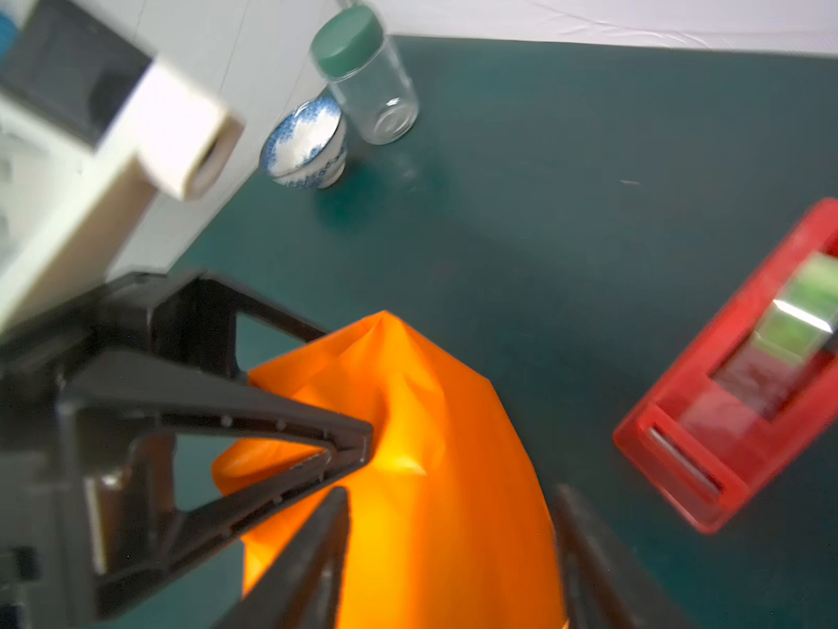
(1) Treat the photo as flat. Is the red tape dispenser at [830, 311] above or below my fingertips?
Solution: above
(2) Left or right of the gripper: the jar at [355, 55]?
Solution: left
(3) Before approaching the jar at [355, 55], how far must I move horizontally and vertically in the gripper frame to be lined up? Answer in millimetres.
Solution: 91 mm to the left and 137 mm up
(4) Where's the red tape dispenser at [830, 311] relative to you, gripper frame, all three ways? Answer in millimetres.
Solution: 159 mm to the right, 19 mm up and 66 mm forward
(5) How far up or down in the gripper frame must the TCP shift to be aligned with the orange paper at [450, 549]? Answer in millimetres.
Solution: 29 mm down
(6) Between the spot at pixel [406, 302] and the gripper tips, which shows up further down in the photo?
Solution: the gripper tips
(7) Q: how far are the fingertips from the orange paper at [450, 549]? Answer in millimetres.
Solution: 30 mm
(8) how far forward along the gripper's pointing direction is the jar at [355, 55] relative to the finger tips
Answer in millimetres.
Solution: 366 mm
